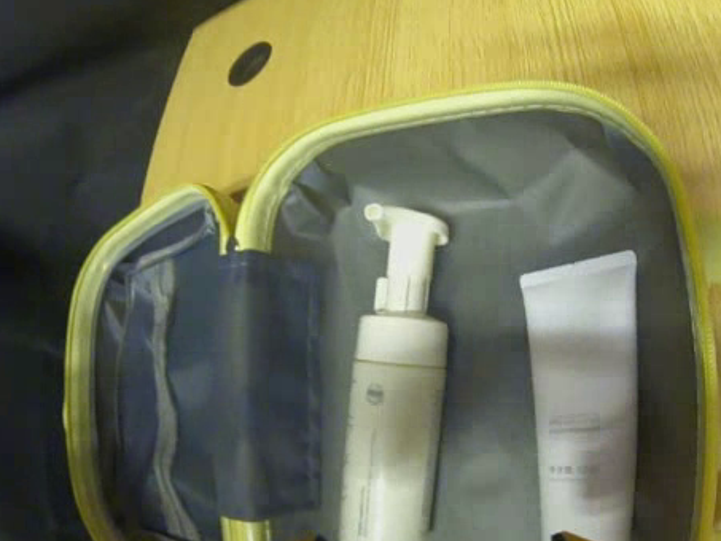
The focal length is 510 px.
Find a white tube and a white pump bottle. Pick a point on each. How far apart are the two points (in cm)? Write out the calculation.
White tube: at (573, 295), depth ≈ 21.1 cm
White pump bottle: at (403, 339), depth ≈ 23.1 cm
Difference in the image plane ≈ 7.7 cm
Depth difference = 23.1 - 21.1 = 2.0 cm
Distance = √(difference in the image plane² + depth difference²) = √(7.7² + 2.0²) = 8.0 cm
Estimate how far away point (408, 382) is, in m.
0.229
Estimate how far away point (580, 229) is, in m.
0.216
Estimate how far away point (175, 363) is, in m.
0.340
